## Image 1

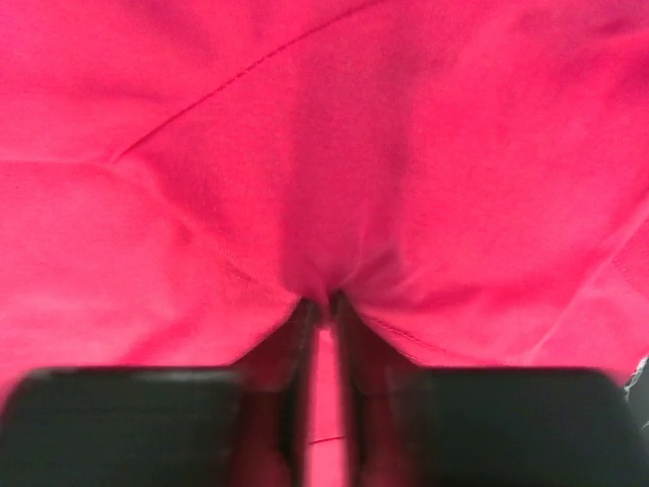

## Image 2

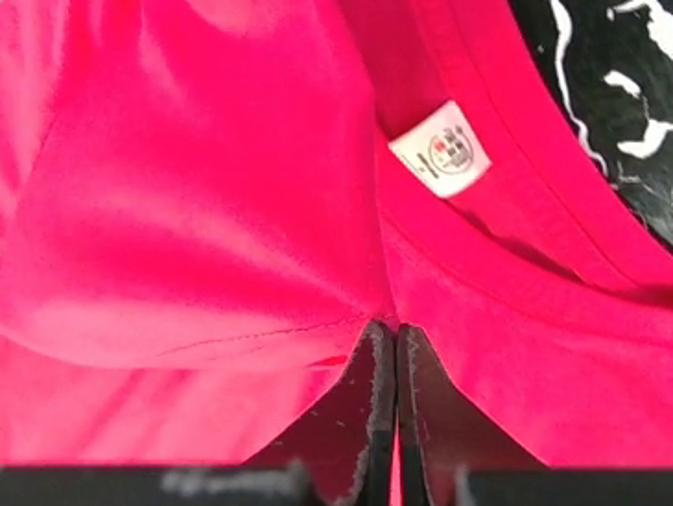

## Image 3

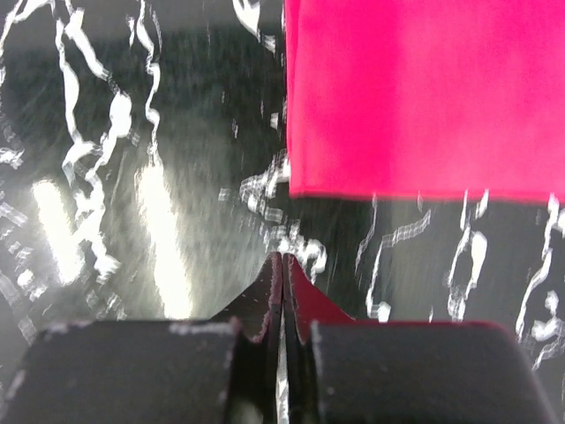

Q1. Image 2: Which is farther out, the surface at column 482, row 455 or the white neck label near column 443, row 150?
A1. The white neck label near column 443, row 150.

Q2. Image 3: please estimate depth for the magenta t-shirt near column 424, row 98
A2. 17.8 cm.

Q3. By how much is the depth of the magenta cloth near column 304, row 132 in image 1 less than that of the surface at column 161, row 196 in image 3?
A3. 9.0 cm.

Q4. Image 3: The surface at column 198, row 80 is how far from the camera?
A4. 18.3 cm.

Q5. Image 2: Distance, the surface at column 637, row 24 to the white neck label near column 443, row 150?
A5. 7.3 cm.

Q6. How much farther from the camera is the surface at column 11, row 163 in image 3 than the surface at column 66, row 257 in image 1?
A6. 7.5 cm.

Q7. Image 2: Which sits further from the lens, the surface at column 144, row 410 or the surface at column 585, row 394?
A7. The surface at column 144, row 410.

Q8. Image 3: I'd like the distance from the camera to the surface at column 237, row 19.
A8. 17.3 cm.

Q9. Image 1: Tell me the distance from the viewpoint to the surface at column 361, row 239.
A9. 13.5 cm.

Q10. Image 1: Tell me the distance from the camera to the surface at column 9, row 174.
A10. 11.1 cm.

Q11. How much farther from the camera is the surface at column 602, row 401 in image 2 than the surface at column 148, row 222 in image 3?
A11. 4.8 cm.

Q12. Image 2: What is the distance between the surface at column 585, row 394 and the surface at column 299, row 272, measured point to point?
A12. 13.9 cm.

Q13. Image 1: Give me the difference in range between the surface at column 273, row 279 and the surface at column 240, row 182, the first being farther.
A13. 2.0 cm.

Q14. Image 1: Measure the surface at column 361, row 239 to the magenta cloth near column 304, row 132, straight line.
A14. 4.1 cm.

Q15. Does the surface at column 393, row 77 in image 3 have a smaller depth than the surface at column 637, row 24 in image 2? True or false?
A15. True.

